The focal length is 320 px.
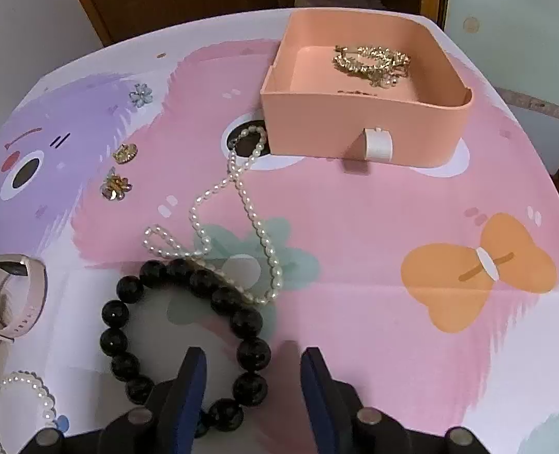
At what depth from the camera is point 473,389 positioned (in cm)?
11.6

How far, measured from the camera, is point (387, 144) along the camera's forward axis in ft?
0.534

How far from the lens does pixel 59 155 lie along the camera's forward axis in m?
0.250

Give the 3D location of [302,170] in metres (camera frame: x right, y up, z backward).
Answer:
(0.014, 0.036, -0.197)

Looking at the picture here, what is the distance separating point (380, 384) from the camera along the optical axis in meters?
0.124

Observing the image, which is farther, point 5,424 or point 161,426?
point 5,424

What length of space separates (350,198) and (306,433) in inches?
5.00

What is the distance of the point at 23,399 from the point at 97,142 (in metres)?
0.221

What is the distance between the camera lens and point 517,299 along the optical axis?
0.137m

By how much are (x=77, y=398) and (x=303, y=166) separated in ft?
0.632

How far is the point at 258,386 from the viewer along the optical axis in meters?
0.120

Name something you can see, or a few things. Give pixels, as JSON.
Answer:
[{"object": "black bead bracelet", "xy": [185, 331]}]

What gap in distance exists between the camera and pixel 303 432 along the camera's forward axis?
4.55 inches

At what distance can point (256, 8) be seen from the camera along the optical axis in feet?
3.790

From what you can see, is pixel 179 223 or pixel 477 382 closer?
pixel 477 382

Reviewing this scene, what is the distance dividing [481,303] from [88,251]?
238 millimetres

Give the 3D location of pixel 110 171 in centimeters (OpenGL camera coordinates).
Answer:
(-13.0, 4.8, -22.1)

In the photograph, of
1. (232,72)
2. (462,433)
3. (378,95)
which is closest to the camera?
(462,433)
